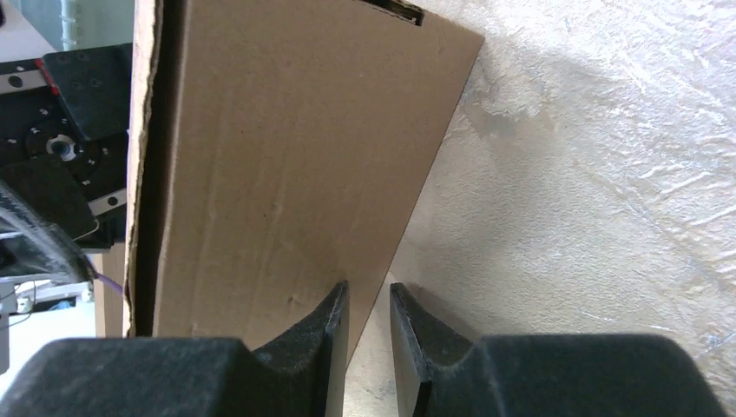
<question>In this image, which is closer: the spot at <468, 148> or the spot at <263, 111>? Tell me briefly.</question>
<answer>The spot at <263, 111> is nearer the lens.</answer>
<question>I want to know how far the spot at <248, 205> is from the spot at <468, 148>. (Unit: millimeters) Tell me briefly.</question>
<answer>~75 mm</answer>
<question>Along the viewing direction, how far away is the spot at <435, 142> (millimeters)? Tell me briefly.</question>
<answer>I'd say 138 mm.</answer>
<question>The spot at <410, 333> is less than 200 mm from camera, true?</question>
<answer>yes</answer>
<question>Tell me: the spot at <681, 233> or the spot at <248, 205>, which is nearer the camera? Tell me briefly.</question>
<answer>The spot at <681, 233> is nearer.</answer>
